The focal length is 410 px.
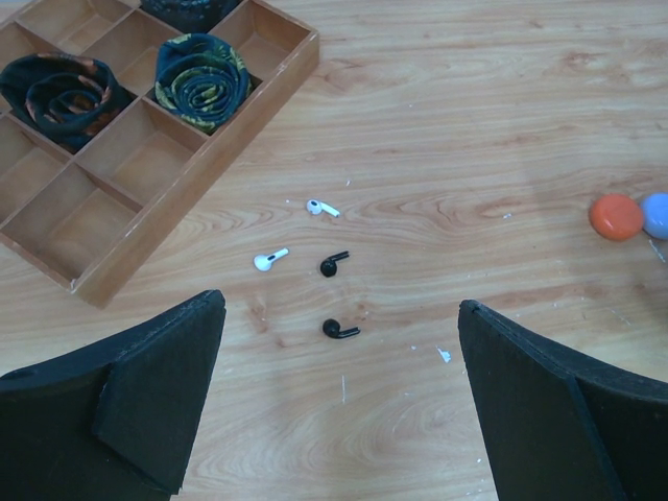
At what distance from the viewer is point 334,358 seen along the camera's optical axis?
1.151 feet

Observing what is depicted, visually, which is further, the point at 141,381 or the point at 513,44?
the point at 513,44

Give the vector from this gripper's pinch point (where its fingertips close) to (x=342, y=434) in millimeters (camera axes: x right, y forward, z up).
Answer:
(3, 179, -128)

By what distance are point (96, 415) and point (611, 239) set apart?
0.459 metres

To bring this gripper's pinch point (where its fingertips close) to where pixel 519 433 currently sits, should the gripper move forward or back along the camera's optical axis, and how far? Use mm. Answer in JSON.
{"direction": "back", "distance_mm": 52}

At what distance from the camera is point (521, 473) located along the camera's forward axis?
3.77 inches

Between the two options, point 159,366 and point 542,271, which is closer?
point 159,366

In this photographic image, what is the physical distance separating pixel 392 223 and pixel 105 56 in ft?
1.121

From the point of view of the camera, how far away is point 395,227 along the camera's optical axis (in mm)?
401

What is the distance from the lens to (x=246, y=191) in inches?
15.94

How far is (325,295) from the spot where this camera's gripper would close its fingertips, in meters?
0.223

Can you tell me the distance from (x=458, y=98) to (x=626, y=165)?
7.85 inches

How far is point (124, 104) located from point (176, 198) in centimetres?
10.7

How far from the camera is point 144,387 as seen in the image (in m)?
0.092

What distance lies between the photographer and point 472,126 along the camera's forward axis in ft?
1.484

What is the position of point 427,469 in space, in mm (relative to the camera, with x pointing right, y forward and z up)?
(69, 323, -172)

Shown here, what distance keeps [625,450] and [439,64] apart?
1.642 feet

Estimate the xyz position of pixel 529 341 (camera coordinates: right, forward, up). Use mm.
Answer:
(47, 100, -22)

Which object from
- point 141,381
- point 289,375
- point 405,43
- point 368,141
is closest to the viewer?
point 141,381

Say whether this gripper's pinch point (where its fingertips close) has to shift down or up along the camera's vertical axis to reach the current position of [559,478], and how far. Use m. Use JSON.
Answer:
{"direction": "down", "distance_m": 0.026}

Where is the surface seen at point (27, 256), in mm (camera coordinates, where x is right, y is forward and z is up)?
(-249, 320, -2)

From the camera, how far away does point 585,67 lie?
49.7 centimetres

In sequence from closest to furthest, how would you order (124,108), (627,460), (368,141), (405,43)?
(627,460) → (124,108) → (368,141) → (405,43)

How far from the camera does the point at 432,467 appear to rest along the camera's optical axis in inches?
12.74

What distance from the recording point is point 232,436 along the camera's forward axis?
32.3cm

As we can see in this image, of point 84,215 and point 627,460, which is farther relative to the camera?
point 84,215

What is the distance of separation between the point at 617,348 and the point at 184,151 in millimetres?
457
